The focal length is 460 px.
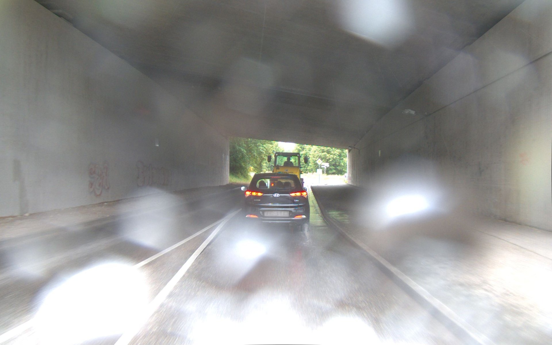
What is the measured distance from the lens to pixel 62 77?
15.9 meters

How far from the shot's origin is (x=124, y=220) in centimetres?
1398

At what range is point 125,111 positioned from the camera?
70.5 ft

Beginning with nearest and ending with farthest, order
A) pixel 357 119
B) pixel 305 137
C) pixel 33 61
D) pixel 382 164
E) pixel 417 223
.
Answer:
pixel 417 223 < pixel 33 61 < pixel 382 164 < pixel 357 119 < pixel 305 137

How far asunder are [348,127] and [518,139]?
3018cm

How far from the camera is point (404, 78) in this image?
77.8ft

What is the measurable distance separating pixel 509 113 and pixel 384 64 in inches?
346

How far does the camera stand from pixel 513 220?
41.6ft

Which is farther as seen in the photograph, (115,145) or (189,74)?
(189,74)

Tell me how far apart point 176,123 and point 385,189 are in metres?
15.0

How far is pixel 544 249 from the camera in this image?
826 cm

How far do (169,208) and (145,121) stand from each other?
6.75 metres

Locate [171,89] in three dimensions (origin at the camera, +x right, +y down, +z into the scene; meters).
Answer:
(-6.92, -4.83, 29.48)

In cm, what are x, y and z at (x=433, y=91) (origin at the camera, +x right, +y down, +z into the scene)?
(681, -333, 2074)

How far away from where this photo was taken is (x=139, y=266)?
7.36m

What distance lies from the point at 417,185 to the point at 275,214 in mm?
14395

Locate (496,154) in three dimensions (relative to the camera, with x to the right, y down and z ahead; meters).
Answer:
(6.46, -0.45, 13.92)

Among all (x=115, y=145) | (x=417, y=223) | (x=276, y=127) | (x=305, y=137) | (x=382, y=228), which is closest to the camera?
(x=382, y=228)

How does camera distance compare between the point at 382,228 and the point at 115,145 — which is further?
the point at 115,145

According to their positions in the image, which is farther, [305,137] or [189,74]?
[305,137]

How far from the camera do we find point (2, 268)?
23.1 feet

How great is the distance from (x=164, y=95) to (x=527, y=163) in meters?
20.7

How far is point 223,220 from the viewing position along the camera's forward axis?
14474mm
